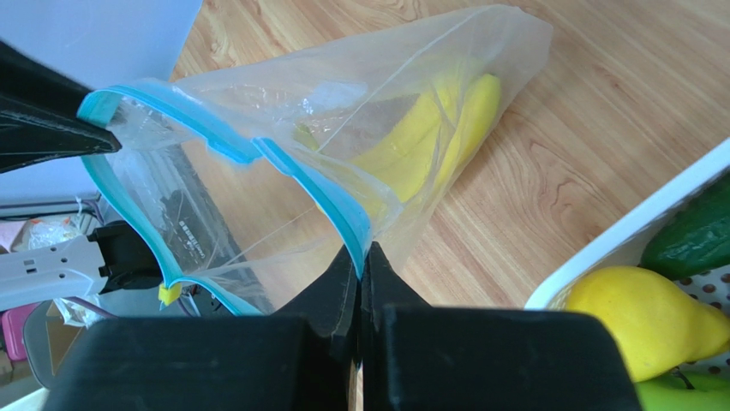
Say the depth of point (553, 205).
30 centimeters.
I'd like the distance from the camera to point (26, 347).
127 centimeters.
dist point (494, 256) to point (600, 282)?
10 centimeters.
Has point (494, 256) got more than 50 centimeters of space between it and the camera?
No.
Range to point (600, 282)?
24 centimeters.
